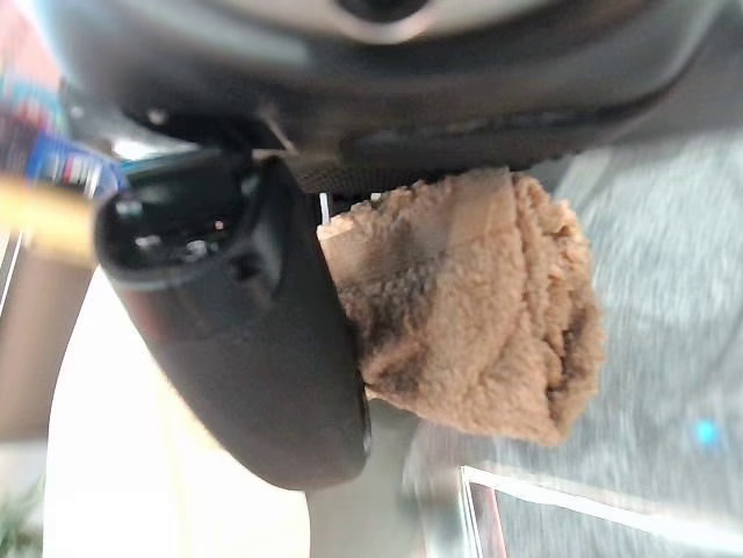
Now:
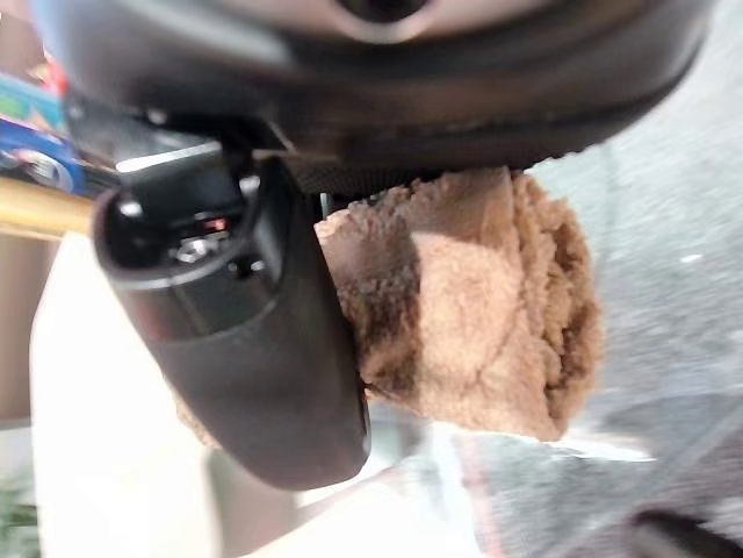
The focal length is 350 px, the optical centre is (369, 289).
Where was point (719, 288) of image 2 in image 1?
out of view
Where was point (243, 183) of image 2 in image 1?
moved
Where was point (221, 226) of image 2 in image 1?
moved
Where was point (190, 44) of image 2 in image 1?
on the gripper
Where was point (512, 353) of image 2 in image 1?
moved
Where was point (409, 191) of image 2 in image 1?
moved
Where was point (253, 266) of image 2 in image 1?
moved
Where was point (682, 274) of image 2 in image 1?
out of view
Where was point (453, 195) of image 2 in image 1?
moved
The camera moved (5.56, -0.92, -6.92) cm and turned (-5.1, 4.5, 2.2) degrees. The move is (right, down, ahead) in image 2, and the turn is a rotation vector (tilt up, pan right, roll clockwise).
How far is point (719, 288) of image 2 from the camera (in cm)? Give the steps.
In image 1: out of view, so can't triangulate
Estimated depth ≈ 38.4 cm
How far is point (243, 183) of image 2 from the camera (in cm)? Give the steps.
In image 1: it moved, so can't triangulate
Estimated depth ≈ 5.7 cm
